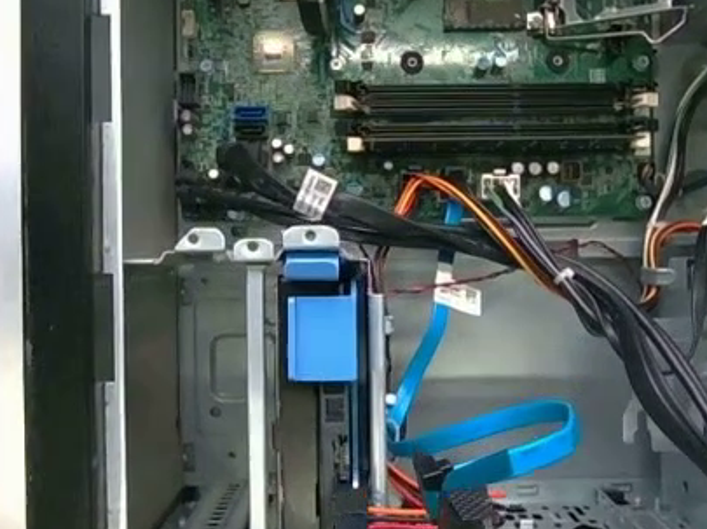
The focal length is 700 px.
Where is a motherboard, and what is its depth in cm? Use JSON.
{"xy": [407, 0], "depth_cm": 35.7}
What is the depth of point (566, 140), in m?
0.337
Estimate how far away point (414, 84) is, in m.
0.349
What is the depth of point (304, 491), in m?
0.219
